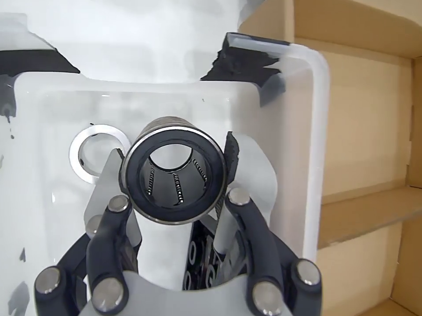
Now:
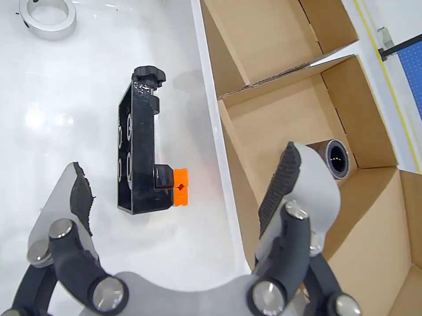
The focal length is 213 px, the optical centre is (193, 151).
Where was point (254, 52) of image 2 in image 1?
[335, 165]
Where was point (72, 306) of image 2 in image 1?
out of view
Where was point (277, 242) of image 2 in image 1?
on the gripper
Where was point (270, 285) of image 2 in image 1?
on the gripper
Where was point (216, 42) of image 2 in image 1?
hidden
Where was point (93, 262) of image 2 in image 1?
on the gripper
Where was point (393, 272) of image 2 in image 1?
out of view
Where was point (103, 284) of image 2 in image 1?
on the gripper
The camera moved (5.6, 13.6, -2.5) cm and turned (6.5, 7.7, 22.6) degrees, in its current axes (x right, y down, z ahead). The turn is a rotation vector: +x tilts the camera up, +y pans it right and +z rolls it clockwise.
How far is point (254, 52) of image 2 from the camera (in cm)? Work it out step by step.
Same point in image 1: (335, 165)
Lens distortion: too large to triangulate
Estimated depth ≈ 32.3 cm
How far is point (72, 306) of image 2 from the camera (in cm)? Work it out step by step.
Same point in image 1: out of view, so can't triangulate
Estimated depth ≈ 16.9 cm
